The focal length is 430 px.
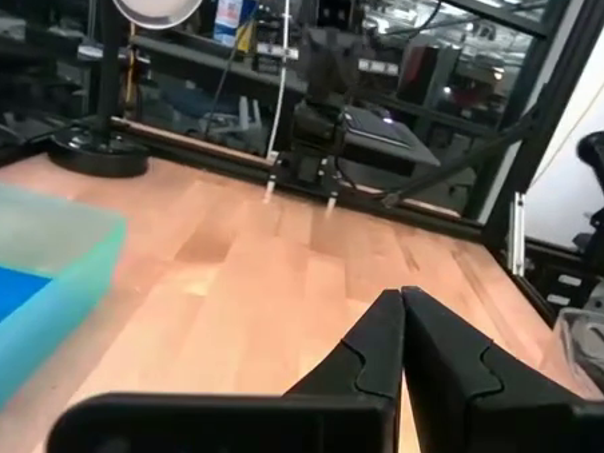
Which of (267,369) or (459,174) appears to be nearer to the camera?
(267,369)

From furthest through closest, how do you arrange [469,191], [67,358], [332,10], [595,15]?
[469,191] > [595,15] > [332,10] > [67,358]

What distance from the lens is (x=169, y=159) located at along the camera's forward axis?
0.79 m

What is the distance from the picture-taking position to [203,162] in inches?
31.04

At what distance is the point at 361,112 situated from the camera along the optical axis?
1357mm

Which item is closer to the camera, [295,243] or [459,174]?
[295,243]

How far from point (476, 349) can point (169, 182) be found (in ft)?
2.19

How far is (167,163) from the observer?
769 mm

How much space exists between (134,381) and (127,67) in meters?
0.52

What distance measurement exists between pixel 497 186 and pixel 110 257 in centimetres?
64.6

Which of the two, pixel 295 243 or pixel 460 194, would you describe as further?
pixel 460 194

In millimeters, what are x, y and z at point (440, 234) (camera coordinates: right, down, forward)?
(259, 15, 788)

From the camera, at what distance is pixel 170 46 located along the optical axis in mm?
1085

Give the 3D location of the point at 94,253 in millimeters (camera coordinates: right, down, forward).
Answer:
(-154, 20, 341)

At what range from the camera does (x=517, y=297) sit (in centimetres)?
61.1

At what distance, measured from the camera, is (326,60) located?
506mm

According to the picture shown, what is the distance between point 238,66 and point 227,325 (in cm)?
80.9

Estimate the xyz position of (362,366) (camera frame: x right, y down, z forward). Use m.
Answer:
(0.009, 0.021, 0.064)

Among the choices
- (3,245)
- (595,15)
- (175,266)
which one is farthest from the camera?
(595,15)

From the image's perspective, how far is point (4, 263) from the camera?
38.8 cm

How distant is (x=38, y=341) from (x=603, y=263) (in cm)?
90.7

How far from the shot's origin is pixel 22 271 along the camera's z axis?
0.39 m

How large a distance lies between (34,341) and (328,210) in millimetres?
521
